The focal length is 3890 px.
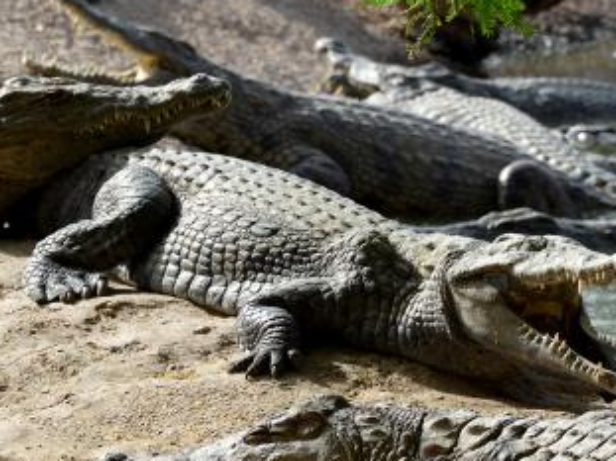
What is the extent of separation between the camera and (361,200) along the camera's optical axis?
66.3 feet

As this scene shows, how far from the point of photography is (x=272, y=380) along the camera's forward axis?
10.9 meters

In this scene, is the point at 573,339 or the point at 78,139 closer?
the point at 573,339

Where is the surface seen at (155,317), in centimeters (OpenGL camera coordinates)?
(-48, -27, -1219)

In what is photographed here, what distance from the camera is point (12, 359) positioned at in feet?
37.0

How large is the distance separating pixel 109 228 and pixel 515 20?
5.51 m

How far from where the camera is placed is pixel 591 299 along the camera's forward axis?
16.1 metres

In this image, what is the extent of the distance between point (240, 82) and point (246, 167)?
6122 millimetres

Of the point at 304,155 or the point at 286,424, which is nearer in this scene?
the point at 286,424

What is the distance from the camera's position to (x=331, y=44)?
26.0m

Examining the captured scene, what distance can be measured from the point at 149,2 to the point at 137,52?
836 cm

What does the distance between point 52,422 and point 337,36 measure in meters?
19.6

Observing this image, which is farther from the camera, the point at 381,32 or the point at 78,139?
the point at 381,32

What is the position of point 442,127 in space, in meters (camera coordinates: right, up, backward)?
(0.73, 0.56, -21.20)

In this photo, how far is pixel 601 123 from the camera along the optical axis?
2661cm

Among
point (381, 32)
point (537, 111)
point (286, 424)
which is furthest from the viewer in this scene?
point (381, 32)

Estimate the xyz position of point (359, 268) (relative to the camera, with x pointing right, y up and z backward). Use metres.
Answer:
(0.16, -0.11, -11.80)

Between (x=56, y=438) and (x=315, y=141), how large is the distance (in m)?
9.93

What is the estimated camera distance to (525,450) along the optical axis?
8.52 m

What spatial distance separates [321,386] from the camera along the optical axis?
35.9 feet

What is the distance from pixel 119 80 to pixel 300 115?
175 cm

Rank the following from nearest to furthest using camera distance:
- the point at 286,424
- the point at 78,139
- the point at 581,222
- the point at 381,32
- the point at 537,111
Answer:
1. the point at 286,424
2. the point at 78,139
3. the point at 581,222
4. the point at 537,111
5. the point at 381,32

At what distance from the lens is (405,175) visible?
20.5 metres
